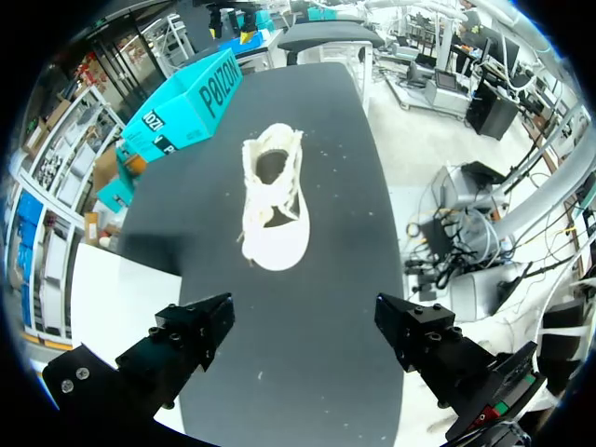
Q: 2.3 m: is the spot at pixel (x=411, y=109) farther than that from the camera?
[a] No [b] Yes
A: a
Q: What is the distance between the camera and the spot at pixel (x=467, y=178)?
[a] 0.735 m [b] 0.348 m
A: a
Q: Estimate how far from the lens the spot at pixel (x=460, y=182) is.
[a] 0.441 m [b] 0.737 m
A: b
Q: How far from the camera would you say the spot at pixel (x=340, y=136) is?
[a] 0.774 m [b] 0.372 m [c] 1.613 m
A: b
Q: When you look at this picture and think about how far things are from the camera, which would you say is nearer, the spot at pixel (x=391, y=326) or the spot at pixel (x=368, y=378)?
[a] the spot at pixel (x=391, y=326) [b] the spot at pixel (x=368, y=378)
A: a
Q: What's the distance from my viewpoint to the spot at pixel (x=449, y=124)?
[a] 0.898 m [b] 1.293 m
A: b
